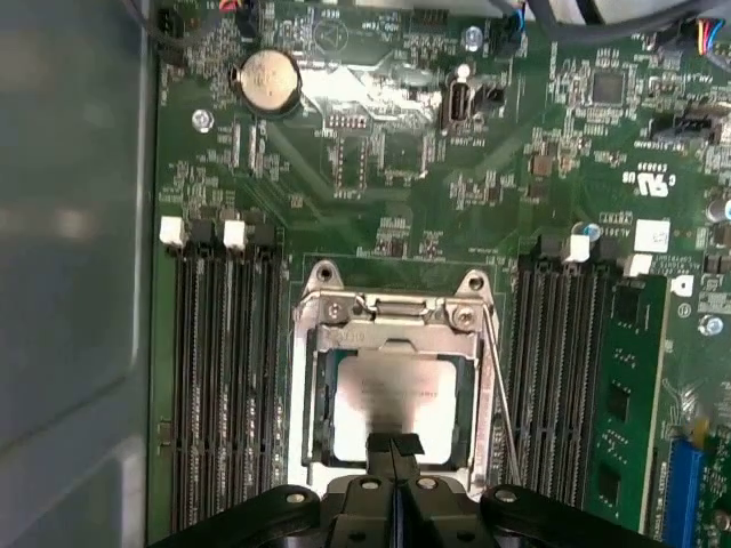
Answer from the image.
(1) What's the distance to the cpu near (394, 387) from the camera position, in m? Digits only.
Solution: 0.165
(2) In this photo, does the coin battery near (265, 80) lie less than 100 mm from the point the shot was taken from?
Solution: No
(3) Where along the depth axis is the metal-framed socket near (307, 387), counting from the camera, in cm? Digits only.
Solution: 17.0
